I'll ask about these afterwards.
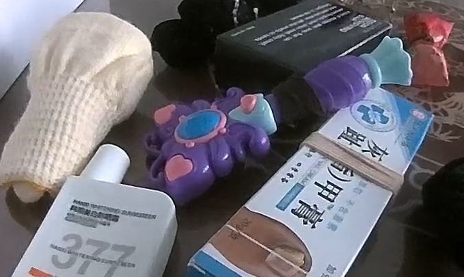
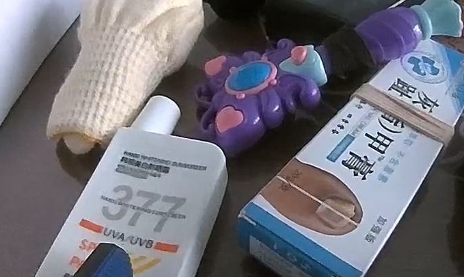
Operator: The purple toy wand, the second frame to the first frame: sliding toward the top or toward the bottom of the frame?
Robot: toward the bottom
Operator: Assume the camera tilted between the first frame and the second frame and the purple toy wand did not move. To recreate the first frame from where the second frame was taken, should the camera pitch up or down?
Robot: up
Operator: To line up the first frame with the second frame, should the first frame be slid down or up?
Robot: up
